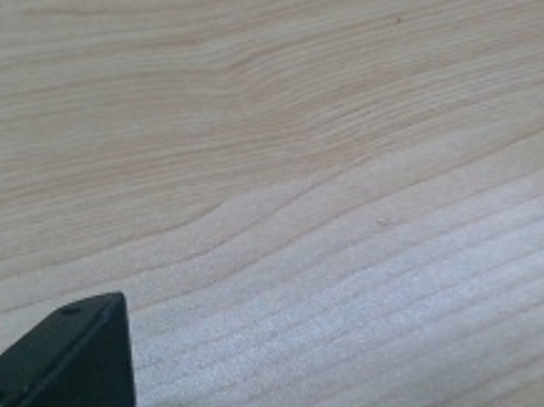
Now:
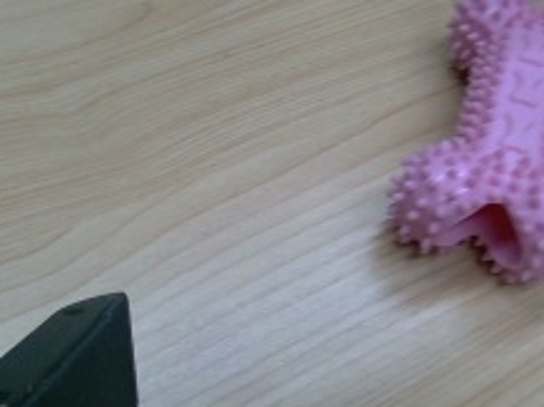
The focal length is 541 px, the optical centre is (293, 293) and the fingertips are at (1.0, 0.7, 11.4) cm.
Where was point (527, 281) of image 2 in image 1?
out of view
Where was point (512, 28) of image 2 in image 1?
out of view
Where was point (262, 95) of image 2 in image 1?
[443, 67]
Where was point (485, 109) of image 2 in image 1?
out of view
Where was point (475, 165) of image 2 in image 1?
out of view
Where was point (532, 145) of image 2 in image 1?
out of view
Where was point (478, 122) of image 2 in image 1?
out of view
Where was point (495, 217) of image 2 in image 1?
out of view
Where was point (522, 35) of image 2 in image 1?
out of view
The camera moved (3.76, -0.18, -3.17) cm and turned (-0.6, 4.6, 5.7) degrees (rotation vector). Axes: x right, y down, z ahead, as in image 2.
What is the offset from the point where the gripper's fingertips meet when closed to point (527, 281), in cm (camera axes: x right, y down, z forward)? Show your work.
In image 1: out of view, so can't triangulate
Depth: about 15.8 cm
Right of the camera = (x - centre x) * depth / focal length = (527 - 293) * 15.8 / 541 = 6.8 cm
Down from the camera = (y - centre y) * depth / focal length = (281 - 293) * 15.8 / 541 = -0.4 cm
Offset = (right, down, depth) - fingertips = (6.8, -0.4, 15.8) - (1.0, 0.7, 11.4) = (5.8, -1.1, 4.4) cm
Is that point where the fingertips would close? no
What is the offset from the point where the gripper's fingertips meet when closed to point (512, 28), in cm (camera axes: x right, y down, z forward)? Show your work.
In image 1: out of view, so can't triangulate
Depth: about 18.2 cm
Right of the camera: about 7.5 cm
Down from the camera: about -9.0 cm
Offset = (right, down, depth) - fingertips = (7.5, -9.0, 18.2) - (1.0, 0.7, 11.4) = (6.5, -9.7, 6.8) cm
Is that point where the fingertips would close? no
